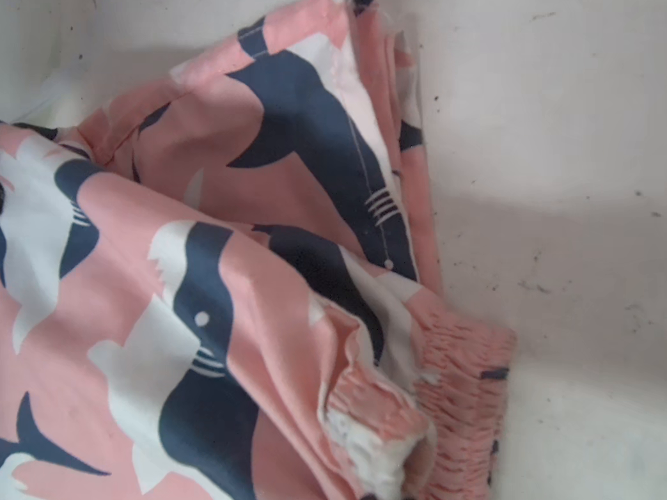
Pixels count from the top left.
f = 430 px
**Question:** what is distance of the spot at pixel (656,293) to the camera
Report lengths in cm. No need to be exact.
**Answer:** 12

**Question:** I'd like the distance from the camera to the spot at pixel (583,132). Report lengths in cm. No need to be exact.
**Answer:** 13

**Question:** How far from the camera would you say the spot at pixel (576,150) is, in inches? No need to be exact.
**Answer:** 5

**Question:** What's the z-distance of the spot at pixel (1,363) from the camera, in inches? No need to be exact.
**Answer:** 8

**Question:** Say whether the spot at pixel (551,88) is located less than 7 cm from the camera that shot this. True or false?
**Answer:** false

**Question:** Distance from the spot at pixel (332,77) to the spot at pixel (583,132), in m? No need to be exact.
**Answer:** 0.09

